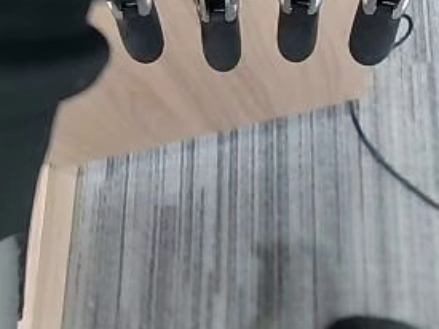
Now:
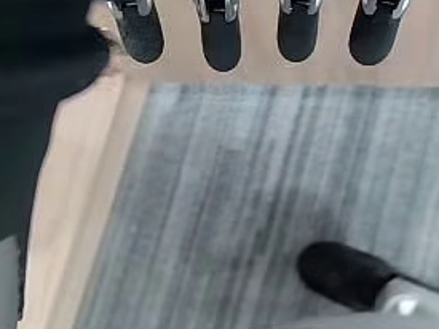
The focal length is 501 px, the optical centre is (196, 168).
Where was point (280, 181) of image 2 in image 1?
[217, 222]
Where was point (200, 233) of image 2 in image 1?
[157, 291]
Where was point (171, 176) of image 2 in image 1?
[118, 243]
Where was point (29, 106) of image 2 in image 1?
on the gripper
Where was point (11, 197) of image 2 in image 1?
on the gripper
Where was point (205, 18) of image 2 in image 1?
on the gripper
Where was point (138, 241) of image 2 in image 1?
[99, 315]
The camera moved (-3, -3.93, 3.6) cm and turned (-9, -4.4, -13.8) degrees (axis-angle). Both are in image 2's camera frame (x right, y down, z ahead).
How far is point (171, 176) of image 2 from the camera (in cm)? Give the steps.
Same point in image 1: (118, 243)
Lens distortion: small
With the camera's turn undone = (118, 243) rotated by (9, 4.4, 13.8) degrees = (151, 148)
Parallax in y = 148 - 176 = -28 px
Pixels from centre = 148 - 168 = -20 px
Depth = (focal length * move down - pixels from centre * move ahead) / parallax = (501 * (-3.93) - (-20) * 3.6) / (-28) = (-1968.93 - (-72)) / (-28) = -1896.93 / (-28) = 67.7 cm
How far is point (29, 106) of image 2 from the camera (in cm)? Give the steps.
Same point in image 1: it moves with the camera, so can't triangulate
Estimated depth ≈ 5.9 cm
